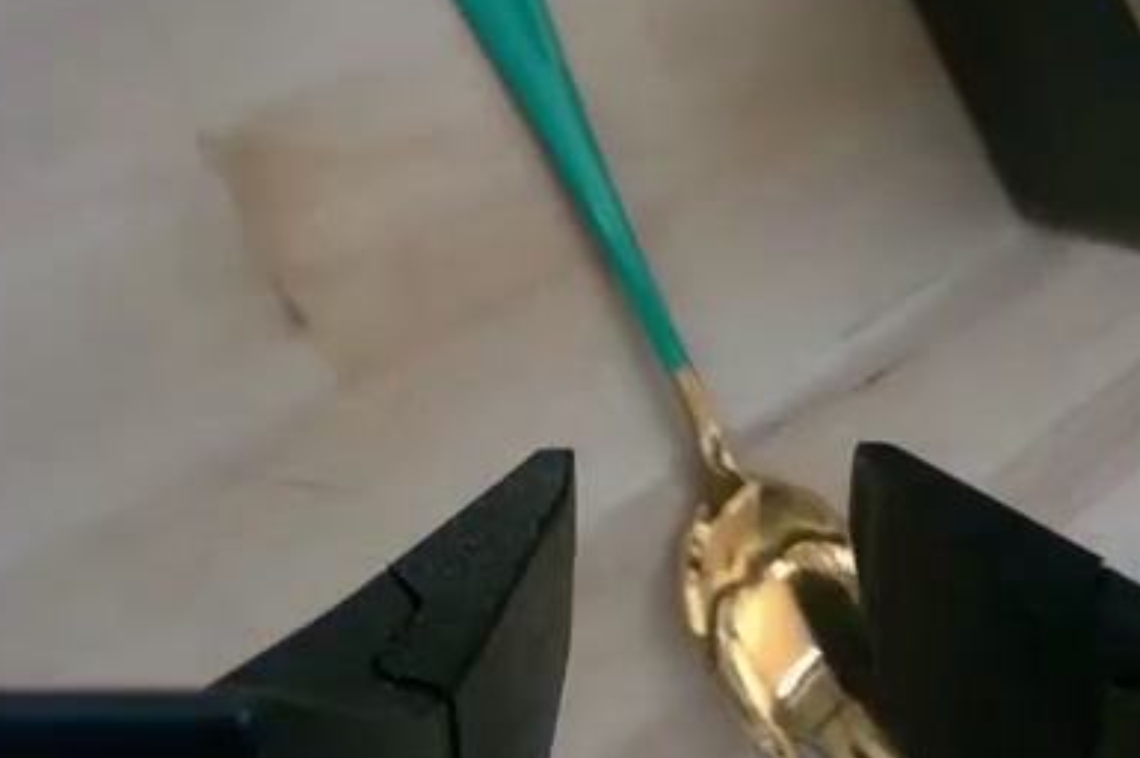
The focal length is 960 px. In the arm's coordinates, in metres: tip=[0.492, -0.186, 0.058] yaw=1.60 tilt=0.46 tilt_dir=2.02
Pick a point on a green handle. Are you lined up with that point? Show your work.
Green handle: pixel (534, 42)
Where the gripper would land: (523, 365)
Gap right in the image ≈ 0.002 m
Gap up in the image ≈ 0.056 m
Image right, in the arm's axes = (cos(yaw), sin(yaw)) = (cos(1.60), sin(1.60)) = (-0.029, 1.000)
Image up, in the arm's axes = (-sin(yaw), cos(yaw)) = (-1.000, -0.029)
Move = gap right × image right + gap up × image up = 0.002 × (-0.029, 1.000) + 0.056 × (-1.000, -0.029) = (-0.056, 0.000) m
Target = tip + move = (0.492, -0.186) + (-0.056, 0.000) = (0.436, -0.186) m
Distance to move = √((-0.056)² + 0.000²) = 0.056 m
Lined up (within 0.02 m)? 0.056 ≥ 0.02, so no
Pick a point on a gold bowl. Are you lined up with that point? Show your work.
Gold bowl: pixel (765, 635)
Where the gripper would land: (523, 365)
Gap right in the image ≈ 0.039 m
Gap up in the image ≈ -0.052 m
Image right, in the arm's axes = (cos(yaw), sin(yaw)) = (cos(1.60), sin(1.60)) = (-0.029, 1.000)
Image up, in the arm's axes = (-sin(yaw), cos(yaw)) = (-1.000, -0.029)
Move = gap right × image right + gap up × image up = 0.039 × (-0.029, 1.000) + (-0.052) × (-1.000, -0.029) = (0.051, 0.041) m
Target = tip + move = (0.492, -0.186) + (0.051, 0.041) = (0.543, -0.145) m
Distance to move = √(0.051² + 0.041²) = 0.065 m
Lined up (within 0.02 m)? 0.065 ≥ 0.02, so no
